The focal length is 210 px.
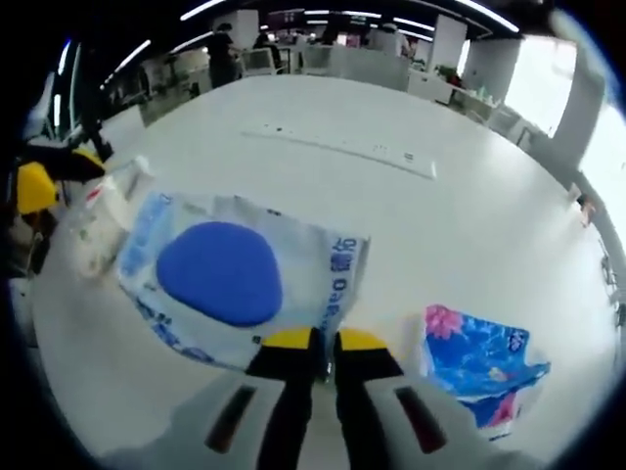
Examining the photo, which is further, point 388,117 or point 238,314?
point 388,117

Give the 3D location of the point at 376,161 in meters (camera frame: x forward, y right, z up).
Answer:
(0.243, 0.069, 0.098)

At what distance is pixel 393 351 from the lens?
0.116 metres

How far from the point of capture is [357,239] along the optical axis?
0.475 ft

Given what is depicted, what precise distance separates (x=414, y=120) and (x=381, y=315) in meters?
0.424

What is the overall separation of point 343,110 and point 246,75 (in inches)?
100.67

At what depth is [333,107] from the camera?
368 millimetres

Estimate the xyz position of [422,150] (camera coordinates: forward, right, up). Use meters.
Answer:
(0.278, 0.160, 0.139)

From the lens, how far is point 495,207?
215 millimetres

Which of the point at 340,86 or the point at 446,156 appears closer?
the point at 446,156

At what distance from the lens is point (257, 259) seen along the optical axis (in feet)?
0.455

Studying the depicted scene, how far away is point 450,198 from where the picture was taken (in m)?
0.212

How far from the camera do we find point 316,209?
0.187 metres

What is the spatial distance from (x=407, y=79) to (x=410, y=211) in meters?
1.010

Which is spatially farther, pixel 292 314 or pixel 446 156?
pixel 446 156

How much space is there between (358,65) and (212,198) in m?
1.111

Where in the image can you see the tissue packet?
(484, 367)

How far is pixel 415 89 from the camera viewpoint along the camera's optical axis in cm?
191.7
